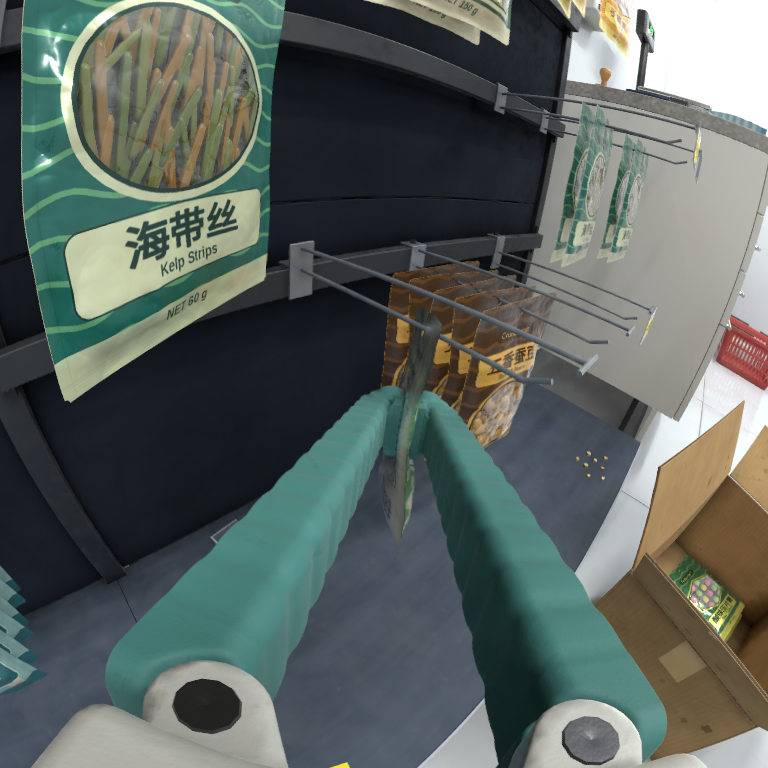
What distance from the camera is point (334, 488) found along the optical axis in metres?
0.125

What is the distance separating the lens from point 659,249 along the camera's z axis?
2.314 ft

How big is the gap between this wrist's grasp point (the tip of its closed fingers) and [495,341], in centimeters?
16.3

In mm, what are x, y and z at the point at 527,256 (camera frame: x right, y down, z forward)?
(310, -275, 782)

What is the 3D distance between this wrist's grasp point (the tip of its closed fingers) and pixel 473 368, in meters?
0.138

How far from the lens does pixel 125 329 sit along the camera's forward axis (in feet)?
0.436

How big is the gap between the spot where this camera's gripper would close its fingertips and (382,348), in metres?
0.295

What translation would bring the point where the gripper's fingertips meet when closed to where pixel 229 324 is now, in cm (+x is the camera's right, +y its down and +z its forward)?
(-17.4, -8.9, 7.7)

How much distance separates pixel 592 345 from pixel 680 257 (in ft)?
1.072

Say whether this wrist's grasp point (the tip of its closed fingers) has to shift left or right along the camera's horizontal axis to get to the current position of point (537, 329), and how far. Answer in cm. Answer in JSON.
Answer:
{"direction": "right", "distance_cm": 17.0}

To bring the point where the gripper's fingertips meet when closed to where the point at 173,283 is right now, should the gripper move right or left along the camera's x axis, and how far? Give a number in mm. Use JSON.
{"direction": "left", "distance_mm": 109}

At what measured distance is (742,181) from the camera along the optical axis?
0.501 meters

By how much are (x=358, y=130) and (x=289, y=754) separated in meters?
0.652

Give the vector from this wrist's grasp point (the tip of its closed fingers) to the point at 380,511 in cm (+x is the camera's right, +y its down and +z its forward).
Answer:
(-2.2, 15.4, 24.4)

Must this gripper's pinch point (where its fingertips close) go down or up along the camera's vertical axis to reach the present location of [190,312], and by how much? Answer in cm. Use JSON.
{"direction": "up", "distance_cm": 6.4}

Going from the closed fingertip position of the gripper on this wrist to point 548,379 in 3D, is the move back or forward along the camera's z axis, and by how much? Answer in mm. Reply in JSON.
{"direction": "back", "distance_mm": 76}

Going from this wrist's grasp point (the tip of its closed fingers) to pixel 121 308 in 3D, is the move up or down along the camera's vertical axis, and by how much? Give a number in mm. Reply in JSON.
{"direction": "up", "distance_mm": 58}

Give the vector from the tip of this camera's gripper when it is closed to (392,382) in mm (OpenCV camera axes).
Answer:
(-6, -30, 215)

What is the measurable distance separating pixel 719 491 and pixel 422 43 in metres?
0.905

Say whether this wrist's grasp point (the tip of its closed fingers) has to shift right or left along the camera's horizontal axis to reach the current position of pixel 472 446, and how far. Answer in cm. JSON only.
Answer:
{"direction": "right", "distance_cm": 2.9}
